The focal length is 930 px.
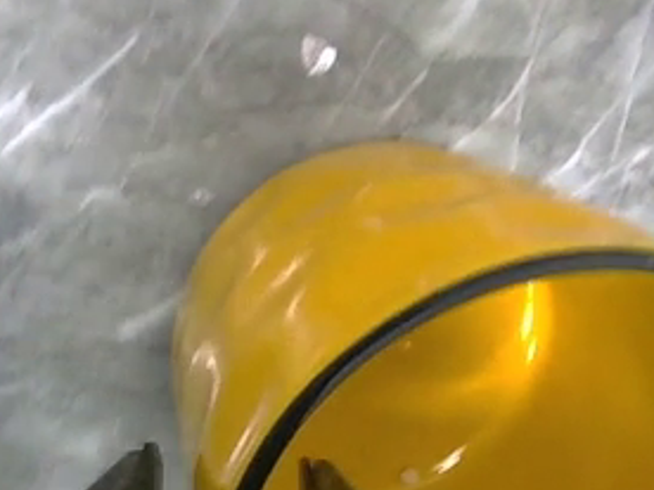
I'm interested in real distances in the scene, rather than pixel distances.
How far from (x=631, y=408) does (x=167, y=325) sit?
0.294 feet

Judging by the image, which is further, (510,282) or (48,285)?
(48,285)

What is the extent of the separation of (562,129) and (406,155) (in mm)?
41

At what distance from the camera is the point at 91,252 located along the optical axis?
7.01 inches

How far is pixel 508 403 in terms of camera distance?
0.624 feet

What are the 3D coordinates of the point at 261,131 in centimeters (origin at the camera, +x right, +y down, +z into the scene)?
(-1.3, -2.1, 18.0)

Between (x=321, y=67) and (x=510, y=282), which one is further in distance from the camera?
(x=321, y=67)

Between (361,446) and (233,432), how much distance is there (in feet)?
0.24

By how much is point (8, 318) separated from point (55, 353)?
0.01 meters

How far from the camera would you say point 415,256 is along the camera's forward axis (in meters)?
0.12

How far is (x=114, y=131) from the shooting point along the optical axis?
173 mm

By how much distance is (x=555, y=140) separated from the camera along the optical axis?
19.7 centimetres

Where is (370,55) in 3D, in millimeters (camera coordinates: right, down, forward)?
(8, -35, 182)

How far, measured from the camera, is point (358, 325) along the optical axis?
10.7 centimetres

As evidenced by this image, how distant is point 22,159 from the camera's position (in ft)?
0.56

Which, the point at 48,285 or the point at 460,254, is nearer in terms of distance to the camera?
the point at 460,254

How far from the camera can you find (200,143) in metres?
0.18

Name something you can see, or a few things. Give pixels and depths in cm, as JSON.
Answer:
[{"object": "yellow mug", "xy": [529, 432], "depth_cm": 18.4}]
